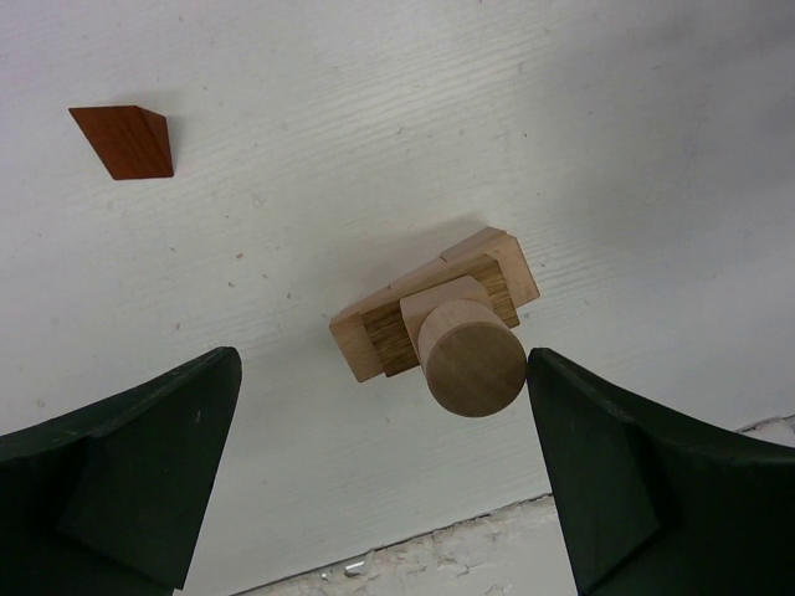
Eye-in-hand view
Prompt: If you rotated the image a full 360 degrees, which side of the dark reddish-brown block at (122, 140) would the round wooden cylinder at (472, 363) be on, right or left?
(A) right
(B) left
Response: A

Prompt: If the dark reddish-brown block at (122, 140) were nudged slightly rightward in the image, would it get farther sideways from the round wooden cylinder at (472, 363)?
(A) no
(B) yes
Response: A

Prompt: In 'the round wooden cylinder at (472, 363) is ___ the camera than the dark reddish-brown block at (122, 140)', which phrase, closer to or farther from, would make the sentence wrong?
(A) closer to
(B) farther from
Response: B

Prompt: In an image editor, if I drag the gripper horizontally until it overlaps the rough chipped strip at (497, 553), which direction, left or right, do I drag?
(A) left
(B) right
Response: B

